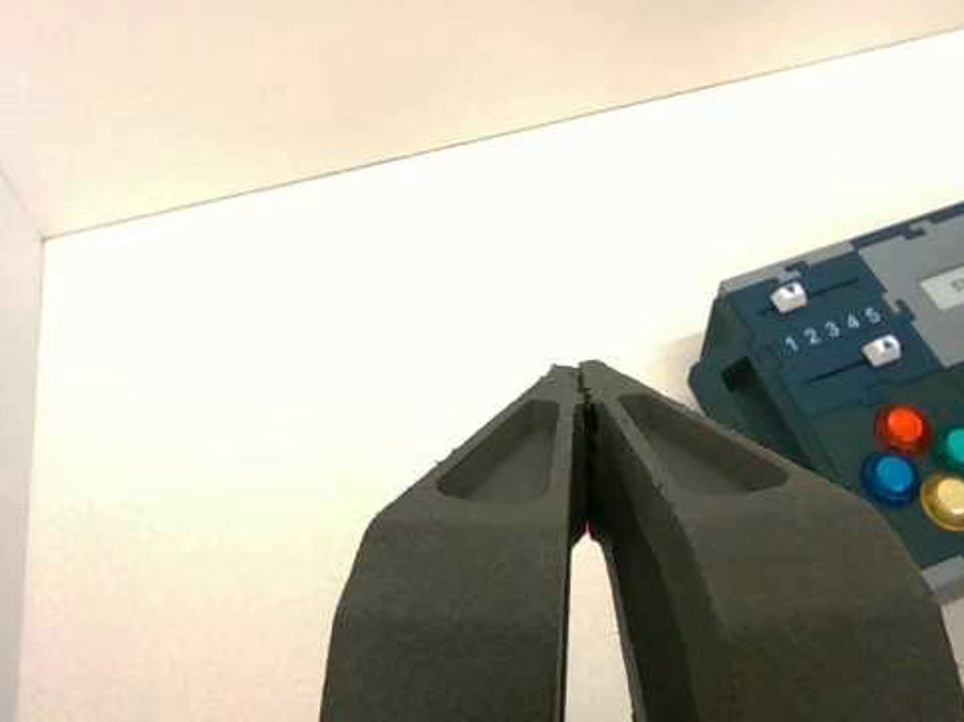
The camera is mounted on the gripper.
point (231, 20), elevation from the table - 18 centimetres
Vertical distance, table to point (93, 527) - 0 centimetres
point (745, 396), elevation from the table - 6 centimetres
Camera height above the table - 56 centimetres
